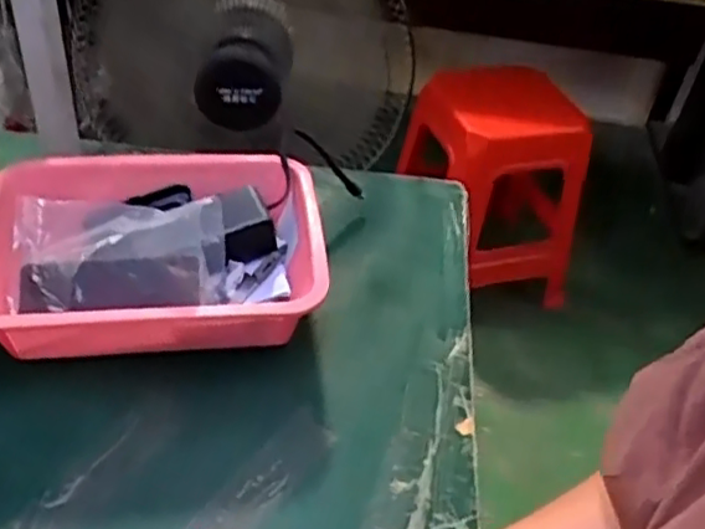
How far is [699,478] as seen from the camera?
0.854 feet

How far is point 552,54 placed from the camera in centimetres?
196.4

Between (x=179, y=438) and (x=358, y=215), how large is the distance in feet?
1.109

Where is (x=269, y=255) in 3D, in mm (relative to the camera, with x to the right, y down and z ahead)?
(-78, -9, 705)

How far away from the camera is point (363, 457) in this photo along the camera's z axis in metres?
0.599

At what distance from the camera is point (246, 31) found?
86.5cm

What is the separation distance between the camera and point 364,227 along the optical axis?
0.793 meters

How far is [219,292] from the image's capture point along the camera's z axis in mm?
662

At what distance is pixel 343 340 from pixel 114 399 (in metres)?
0.203

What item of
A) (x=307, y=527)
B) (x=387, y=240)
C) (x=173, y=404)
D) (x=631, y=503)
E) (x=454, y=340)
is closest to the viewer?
(x=631, y=503)

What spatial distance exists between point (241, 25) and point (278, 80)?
0.109 m

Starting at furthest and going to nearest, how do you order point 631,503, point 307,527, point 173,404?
1. point 173,404
2. point 307,527
3. point 631,503

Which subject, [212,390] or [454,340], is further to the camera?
[454,340]

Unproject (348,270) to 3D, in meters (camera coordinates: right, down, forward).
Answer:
(-0.004, 0.006, 0.744)

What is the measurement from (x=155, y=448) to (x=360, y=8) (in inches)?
19.90

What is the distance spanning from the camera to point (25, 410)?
1.965 ft

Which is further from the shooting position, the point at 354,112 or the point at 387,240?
the point at 354,112

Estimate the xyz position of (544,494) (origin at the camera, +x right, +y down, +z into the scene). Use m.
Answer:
(0.376, 0.452, 1.473)

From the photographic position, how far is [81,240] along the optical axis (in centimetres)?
63.4

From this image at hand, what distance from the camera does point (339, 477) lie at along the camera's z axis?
0.582 m

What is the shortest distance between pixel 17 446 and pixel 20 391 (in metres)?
0.055

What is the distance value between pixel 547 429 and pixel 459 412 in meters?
0.947

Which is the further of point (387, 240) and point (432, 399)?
point (387, 240)
